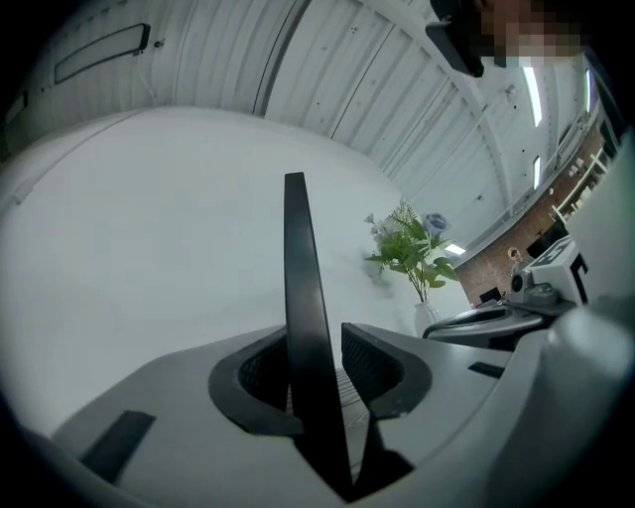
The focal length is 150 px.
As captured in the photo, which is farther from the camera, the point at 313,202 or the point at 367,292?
the point at 313,202

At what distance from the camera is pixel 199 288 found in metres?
0.182

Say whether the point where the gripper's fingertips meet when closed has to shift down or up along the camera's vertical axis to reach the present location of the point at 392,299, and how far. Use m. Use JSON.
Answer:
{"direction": "down", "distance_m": 0.057}

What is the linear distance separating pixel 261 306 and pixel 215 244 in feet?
0.441

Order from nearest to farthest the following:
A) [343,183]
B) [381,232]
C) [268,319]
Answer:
[268,319] < [381,232] < [343,183]

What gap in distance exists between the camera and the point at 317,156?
706mm

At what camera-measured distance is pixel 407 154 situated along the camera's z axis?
1376 mm

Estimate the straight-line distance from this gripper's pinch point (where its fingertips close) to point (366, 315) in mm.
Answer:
194

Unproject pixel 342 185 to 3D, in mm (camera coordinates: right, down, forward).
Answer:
(104, -280, 588)

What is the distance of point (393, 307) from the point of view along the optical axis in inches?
12.12

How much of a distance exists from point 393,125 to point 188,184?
177.2 cm

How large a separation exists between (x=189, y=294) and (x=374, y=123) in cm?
178.4

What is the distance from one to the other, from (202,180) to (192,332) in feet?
1.169

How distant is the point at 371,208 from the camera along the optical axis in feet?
1.842

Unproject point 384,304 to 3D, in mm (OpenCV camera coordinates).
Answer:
(146, 114, 303)

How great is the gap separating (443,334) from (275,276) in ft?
0.767

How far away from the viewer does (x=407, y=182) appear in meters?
1.646

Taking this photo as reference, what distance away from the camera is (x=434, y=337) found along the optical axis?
0.329 feet

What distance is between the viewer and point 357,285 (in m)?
0.305

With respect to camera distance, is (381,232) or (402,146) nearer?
(381,232)

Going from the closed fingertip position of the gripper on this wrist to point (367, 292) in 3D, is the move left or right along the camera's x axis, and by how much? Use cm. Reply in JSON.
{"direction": "right", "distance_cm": 9.8}

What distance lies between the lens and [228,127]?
0.581 meters

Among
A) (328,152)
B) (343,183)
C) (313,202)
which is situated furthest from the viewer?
(328,152)

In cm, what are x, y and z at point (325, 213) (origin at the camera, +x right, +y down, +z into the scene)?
(2.3, -10.8, 41.1)

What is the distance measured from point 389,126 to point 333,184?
1.328m

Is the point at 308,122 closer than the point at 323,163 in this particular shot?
No

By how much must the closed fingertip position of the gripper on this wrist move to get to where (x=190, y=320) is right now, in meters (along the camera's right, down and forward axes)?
(-0.175, 0.038, 0.043)
